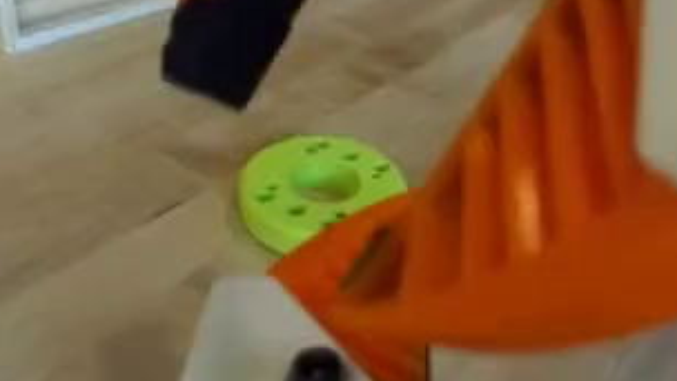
Distance (the point at <121, 266>, the point at <254, 272>) (cm):
6
Distance (the point at <21, 362>, the point at <87, 81>) (cm):
23
Distance (the point at <172, 295>, the point at <477, 54>) (cm):
33
